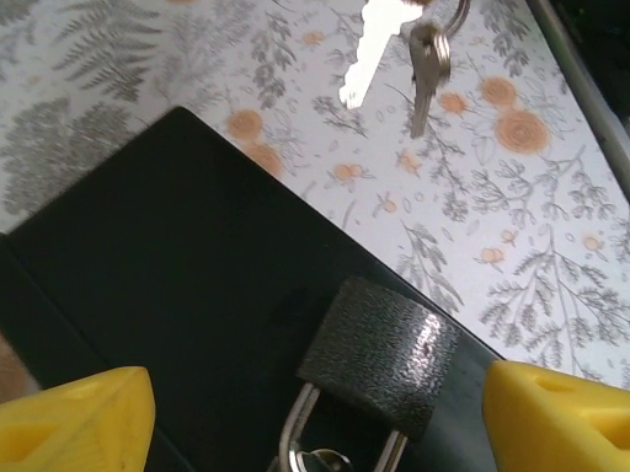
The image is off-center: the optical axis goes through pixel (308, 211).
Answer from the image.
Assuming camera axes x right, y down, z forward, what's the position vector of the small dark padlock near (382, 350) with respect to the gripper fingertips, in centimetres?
(1.5, -0.3, 1.3)
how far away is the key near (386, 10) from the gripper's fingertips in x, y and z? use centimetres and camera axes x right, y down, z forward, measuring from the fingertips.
(1.5, -7.8, 1.0)
